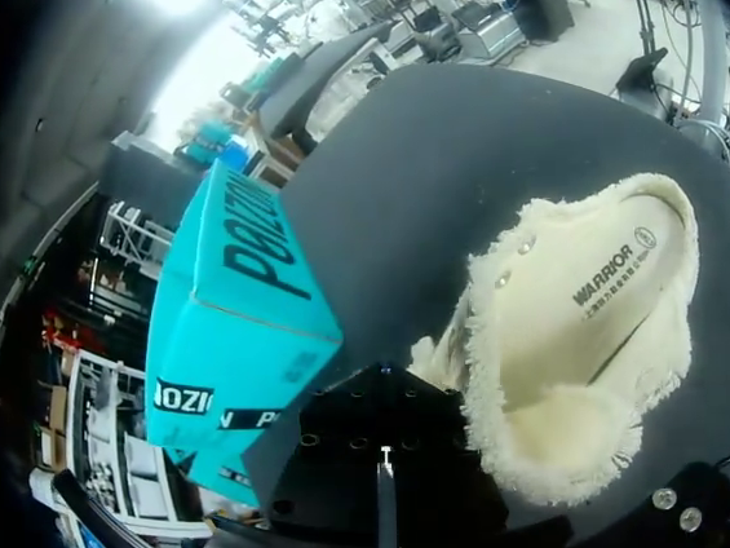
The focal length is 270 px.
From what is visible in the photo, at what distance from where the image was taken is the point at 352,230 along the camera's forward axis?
1.067ft

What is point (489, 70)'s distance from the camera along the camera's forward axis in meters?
0.277

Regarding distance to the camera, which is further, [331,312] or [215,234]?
[331,312]

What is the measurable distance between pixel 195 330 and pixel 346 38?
157.4cm

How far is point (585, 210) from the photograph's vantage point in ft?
0.320

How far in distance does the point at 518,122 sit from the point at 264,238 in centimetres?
32.0

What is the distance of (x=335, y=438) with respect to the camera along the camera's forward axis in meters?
0.070

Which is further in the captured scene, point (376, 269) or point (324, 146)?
point (324, 146)

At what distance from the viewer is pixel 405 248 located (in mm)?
261

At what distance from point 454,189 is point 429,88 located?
0.747 ft

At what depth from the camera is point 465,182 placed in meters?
0.240

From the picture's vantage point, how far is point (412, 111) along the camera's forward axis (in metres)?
0.345

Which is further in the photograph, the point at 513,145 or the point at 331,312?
the point at 331,312

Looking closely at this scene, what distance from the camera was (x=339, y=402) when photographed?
0.084m

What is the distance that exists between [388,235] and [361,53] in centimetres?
101.1

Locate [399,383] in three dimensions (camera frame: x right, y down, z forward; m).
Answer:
(0.012, 0.040, 0.093)

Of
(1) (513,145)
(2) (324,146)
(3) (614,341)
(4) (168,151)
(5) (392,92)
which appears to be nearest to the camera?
(3) (614,341)

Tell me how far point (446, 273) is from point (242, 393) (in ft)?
0.754

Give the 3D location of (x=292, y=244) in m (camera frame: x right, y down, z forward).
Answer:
(-0.102, -0.041, 0.375)

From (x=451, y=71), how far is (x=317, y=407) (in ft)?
1.528

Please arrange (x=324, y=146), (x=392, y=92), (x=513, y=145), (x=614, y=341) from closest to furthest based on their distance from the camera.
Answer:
(x=614, y=341) → (x=513, y=145) → (x=392, y=92) → (x=324, y=146)

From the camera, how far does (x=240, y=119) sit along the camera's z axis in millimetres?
4158

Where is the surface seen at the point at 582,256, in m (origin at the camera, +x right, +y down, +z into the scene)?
(0.109, -0.008, 0.105)
